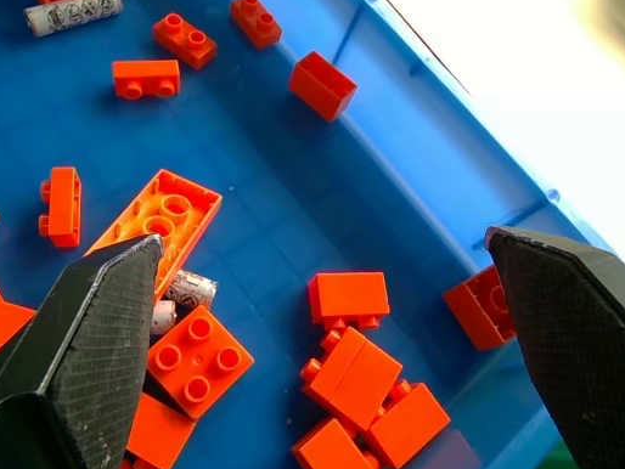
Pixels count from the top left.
### Moving the silver battery located at 46,20 only sideways to close the gap with the big orange block located at 197,360, does it go right or left?
right

### Does the big orange block located at 197,360 lie within pixel columns width / 2 to width?
no

### Which of the big orange block located at 197,360 or the silver battery located at 46,20 would a wiper moving downward from the image's top border reach sooner?
the silver battery

### If you cut the photo in half but wanted to keep the silver battery located at 46,20, which half would you throw away, right or left?
right

